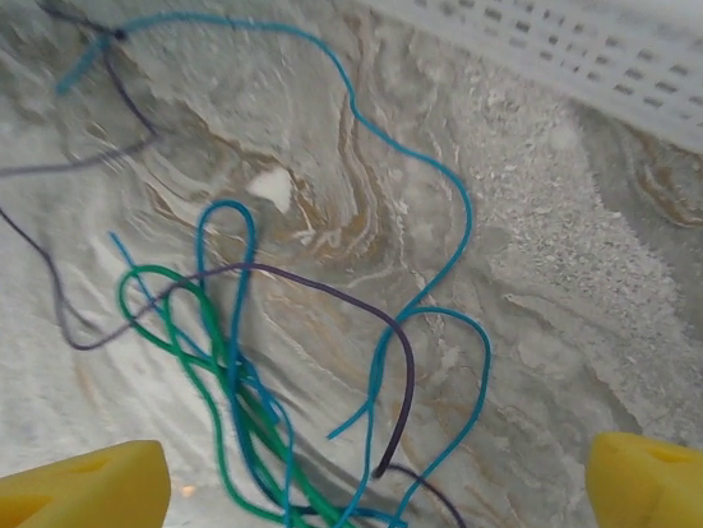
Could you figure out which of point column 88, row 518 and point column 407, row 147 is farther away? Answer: Point column 407, row 147 is the farther one.
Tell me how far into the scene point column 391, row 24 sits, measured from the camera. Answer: 23.6 centimetres, roughly.
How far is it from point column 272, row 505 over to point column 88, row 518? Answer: It comes to 12.6 centimetres.
